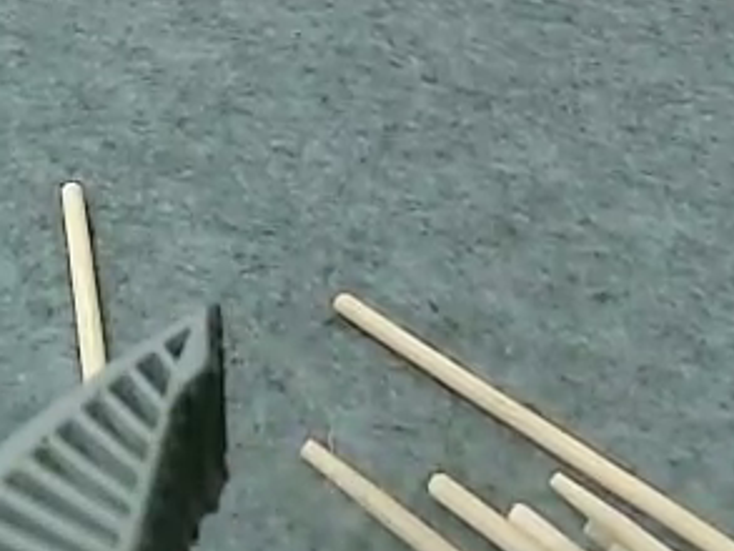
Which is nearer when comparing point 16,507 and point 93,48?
point 16,507

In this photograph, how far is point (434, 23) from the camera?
40.0 centimetres

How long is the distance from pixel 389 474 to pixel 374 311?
0.05 m

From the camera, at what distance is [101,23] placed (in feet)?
1.18

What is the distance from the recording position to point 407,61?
1.247ft

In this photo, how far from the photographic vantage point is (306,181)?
12.81 inches

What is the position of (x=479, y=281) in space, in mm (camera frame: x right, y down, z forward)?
(31, 2, 312)

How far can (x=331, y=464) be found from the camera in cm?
25.8

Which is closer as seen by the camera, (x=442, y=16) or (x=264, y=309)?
(x=264, y=309)

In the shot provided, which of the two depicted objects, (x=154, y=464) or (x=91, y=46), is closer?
(x=154, y=464)

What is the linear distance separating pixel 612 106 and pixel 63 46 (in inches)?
7.25

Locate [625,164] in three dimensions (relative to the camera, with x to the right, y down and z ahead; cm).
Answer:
(8.3, -3.6, 36.5)

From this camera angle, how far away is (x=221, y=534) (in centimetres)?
24.1

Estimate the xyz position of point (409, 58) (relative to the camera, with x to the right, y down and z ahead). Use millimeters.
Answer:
(15, -74, 382)

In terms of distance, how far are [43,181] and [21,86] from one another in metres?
0.04

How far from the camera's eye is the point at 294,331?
11.19 inches

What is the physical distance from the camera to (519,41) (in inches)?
15.93

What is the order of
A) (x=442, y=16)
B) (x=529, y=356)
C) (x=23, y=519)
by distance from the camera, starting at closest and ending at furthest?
(x=23, y=519) → (x=529, y=356) → (x=442, y=16)

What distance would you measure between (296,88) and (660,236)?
0.394 ft

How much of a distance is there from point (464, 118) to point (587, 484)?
0.450 ft

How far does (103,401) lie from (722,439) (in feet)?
0.71

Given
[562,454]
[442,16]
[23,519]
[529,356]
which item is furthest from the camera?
[442,16]

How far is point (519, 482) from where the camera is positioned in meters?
0.27
